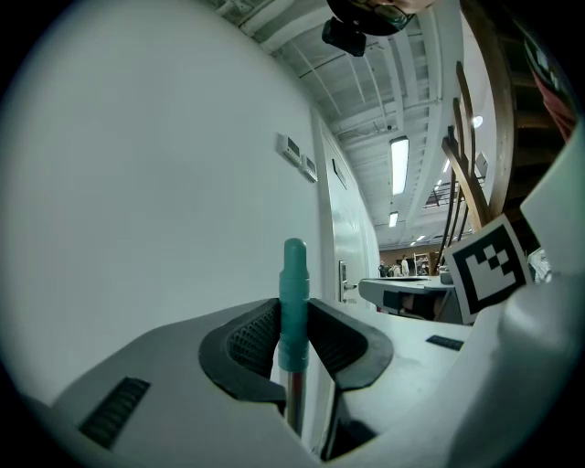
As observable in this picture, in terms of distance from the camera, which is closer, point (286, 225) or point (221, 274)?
point (221, 274)

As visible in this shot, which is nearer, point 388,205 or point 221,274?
point 221,274

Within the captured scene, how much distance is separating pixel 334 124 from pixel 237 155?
52.05 inches

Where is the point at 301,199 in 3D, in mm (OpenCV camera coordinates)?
(26, -107, 427)

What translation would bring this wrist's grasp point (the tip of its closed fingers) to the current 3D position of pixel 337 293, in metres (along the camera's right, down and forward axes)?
(0.204, 0.232, 0.492)

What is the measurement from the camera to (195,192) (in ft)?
0.565

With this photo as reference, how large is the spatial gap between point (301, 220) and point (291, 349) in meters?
0.346

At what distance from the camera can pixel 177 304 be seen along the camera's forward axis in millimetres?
132

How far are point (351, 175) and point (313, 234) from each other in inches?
53.30

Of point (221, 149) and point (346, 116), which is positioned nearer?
point (221, 149)

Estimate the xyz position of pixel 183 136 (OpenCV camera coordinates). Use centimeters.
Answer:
(-17.2, -15.2, 15.5)

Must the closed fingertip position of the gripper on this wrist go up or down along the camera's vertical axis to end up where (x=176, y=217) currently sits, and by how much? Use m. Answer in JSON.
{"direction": "up", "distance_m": 0.075}

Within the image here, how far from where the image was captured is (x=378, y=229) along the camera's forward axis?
4414 mm

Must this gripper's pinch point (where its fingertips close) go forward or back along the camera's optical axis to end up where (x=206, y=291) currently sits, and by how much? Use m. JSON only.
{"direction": "forward", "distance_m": 0.057}

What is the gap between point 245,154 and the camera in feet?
0.855

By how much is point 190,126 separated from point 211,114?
0.063 metres

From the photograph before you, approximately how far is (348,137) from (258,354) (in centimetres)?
194.2

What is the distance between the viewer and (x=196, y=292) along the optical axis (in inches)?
6.14

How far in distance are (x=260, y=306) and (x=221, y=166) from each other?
23.4 cm

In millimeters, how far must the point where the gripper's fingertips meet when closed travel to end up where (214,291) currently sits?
143

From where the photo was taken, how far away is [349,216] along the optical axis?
1.017 metres

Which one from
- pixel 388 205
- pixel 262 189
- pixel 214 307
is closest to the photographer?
pixel 214 307

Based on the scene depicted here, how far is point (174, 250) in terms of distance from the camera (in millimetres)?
141

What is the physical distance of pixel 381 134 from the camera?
3.626ft

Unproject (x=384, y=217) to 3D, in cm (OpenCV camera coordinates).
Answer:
(287.5, -51.7, 385.3)

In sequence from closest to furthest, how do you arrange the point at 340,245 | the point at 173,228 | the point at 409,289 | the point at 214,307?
the point at 409,289 → the point at 173,228 → the point at 214,307 → the point at 340,245

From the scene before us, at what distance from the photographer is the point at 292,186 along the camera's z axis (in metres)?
0.394
